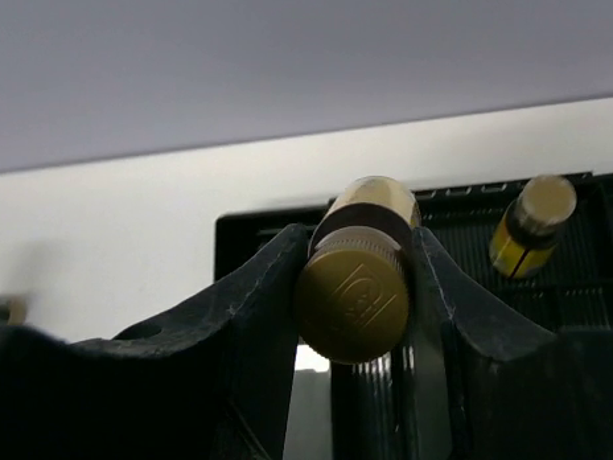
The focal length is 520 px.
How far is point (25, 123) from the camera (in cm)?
43.3
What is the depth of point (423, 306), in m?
0.102
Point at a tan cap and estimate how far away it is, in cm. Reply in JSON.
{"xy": [349, 296], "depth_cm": 11.4}
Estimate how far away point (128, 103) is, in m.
0.416
